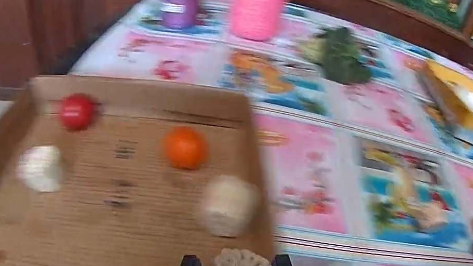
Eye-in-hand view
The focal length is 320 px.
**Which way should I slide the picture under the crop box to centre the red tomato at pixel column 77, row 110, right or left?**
Right.

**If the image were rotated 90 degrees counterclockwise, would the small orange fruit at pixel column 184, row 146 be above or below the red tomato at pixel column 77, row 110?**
Above.

